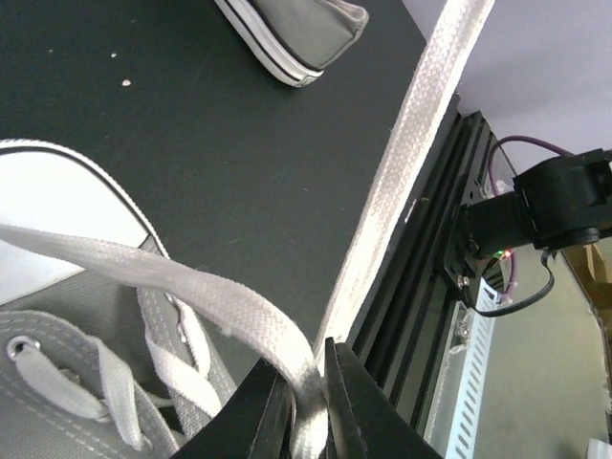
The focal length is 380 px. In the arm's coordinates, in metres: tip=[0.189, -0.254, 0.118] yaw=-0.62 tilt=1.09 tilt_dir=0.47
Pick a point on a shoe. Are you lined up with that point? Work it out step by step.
Shoe: at (296, 37)
Spot straight below the gripper: (208, 375)
Offset right in the image ≈ 0.044 m
Offset up in the image ≈ 0.236 m
Image right, in the arm's axes = (cos(yaw), sin(yaw)) = (cos(-0.62), sin(-0.62)) = (0.814, -0.581)
Image up, in the arm's axes = (-sin(yaw), cos(yaw)) = (0.581, 0.814)
Move = offset right · image right + offset up · image up = 0.044 · (0.814, -0.581) + 0.236 · (0.581, 0.814) = (0.173, 0.167) m
Goal = tip + move = (0.189, -0.254) + (0.173, 0.167) = (0.362, -0.087) m
Length of the move = √(0.173² + 0.167²) = 0.240 m
Lined up (within 0.02 m)? 0.240 ≥ 0.02, so no
